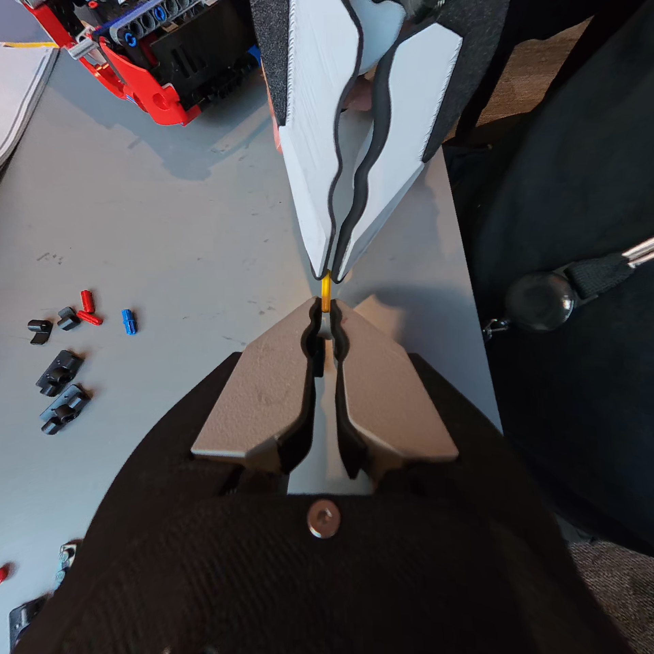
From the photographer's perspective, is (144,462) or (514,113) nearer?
(144,462)

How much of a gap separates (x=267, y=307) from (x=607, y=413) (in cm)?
18.4

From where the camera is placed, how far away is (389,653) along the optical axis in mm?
37

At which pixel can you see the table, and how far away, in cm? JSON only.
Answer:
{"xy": [159, 219], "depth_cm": 19.3}

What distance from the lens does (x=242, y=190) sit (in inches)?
7.80

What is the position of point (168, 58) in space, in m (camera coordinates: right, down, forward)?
(-0.087, -0.148, 0.151)

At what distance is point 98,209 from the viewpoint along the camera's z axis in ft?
0.64

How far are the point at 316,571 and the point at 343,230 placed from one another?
0.392 feet

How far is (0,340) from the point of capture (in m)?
0.17

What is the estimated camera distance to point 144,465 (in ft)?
0.20

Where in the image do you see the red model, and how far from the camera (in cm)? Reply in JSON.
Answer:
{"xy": [141, 60], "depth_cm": 14.8}

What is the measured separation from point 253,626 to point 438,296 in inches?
6.67

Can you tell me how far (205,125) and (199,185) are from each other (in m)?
0.06

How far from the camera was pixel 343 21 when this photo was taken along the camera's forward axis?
94 mm

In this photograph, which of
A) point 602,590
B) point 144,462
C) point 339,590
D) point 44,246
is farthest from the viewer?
point 602,590

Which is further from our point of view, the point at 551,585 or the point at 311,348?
the point at 311,348

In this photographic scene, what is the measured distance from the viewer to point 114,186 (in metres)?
0.20

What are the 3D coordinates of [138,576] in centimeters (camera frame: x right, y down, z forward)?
(-3.0, 3.9, 4.3)

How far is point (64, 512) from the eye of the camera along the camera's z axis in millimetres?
145
